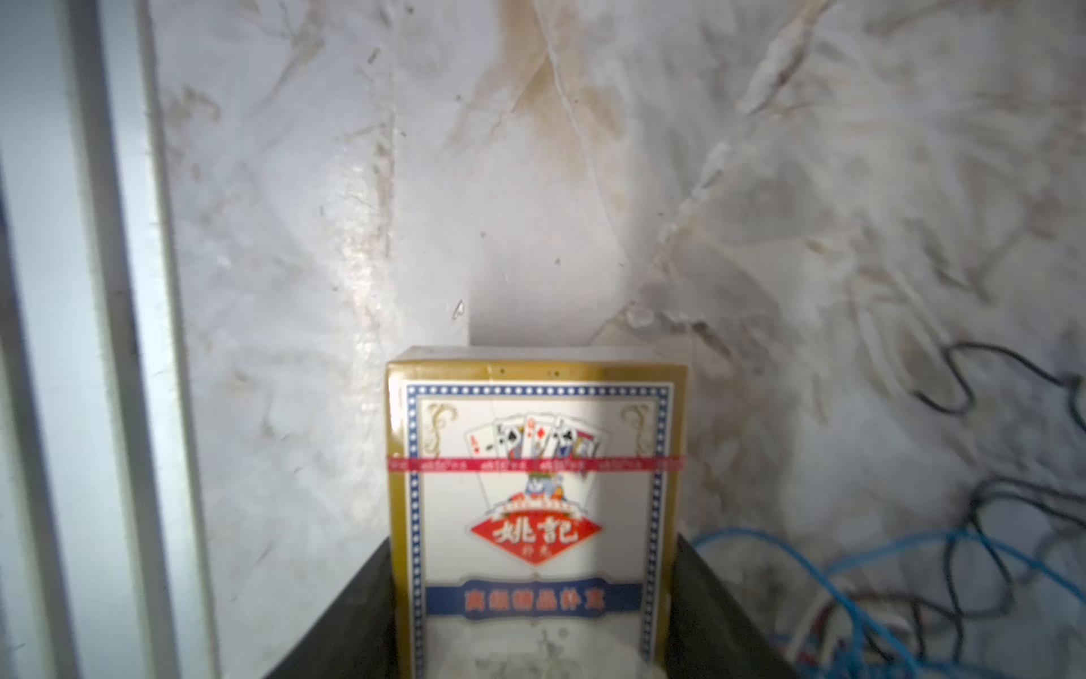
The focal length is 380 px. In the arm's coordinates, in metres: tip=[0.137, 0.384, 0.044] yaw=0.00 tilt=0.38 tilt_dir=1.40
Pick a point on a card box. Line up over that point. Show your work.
Card box: pixel (534, 499)
Where the gripper would land: (537, 553)
Offset right in the image ≈ -0.001 m
Offset up in the image ≈ 0.022 m
Image right, in the arm's axes = (cos(yaw), sin(yaw)) = (cos(0.00), sin(0.00)) = (1.000, 0.000)
Image up, in the arm's axes = (-sin(yaw), cos(yaw)) = (0.000, 1.000)
Move = offset right · image right + offset up · image up = -0.001 · (1.000, 0.000) + 0.022 · (0.000, 1.000) = (-0.001, 0.022) m
Goal = tip + move = (0.137, 0.384) + (-0.001, 0.022) = (0.136, 0.406) m
Length of the move = √((-0.001)² + 0.022²) = 0.022 m
Lined up before the move (within 0.02 m)? 0.022 ≥ 0.02, so no
